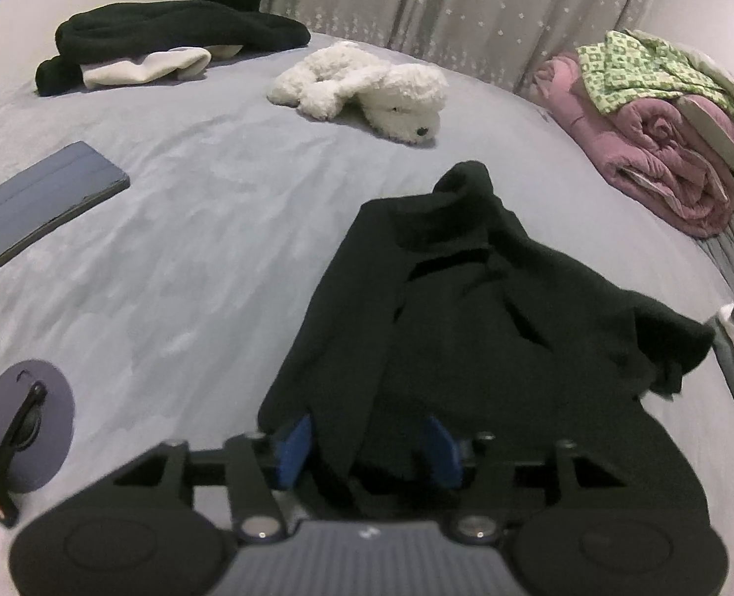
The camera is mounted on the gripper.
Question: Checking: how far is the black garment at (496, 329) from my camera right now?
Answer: 24.1cm from the camera.

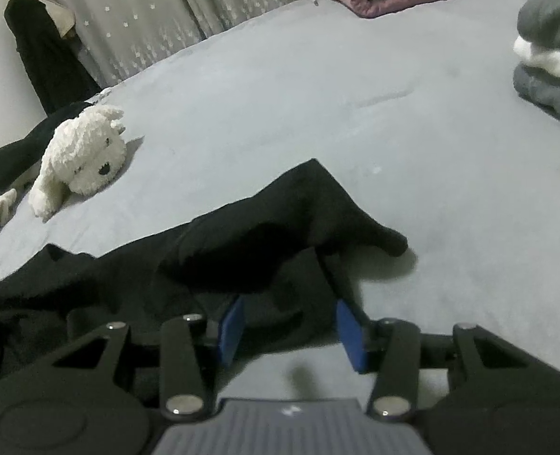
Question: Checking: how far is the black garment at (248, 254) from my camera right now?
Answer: 18.6cm from the camera.

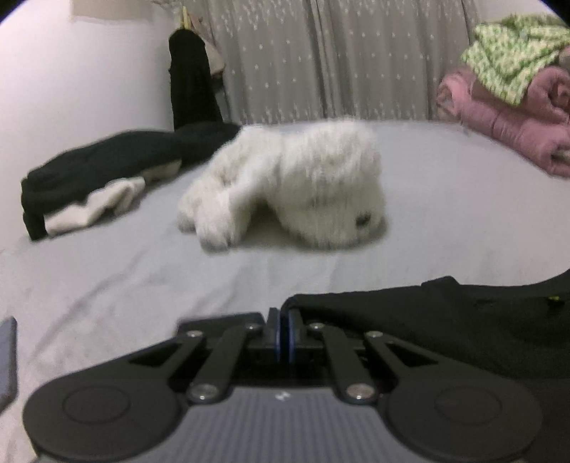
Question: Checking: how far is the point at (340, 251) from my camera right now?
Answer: 24.9cm from the camera.

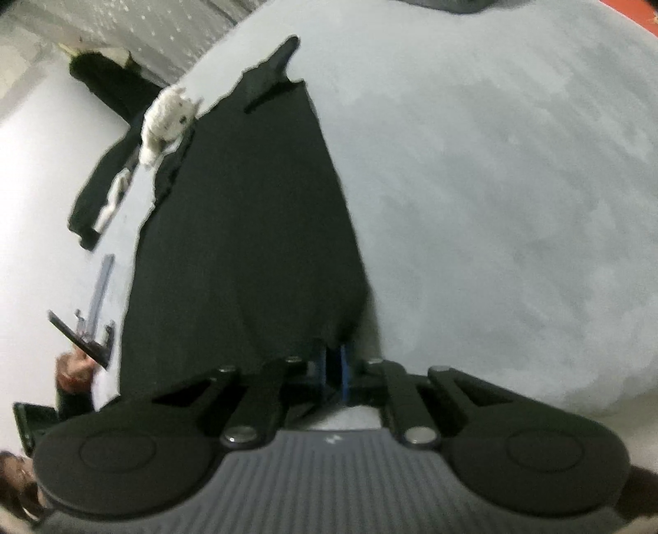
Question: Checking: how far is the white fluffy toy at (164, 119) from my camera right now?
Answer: 62.2cm from the camera.

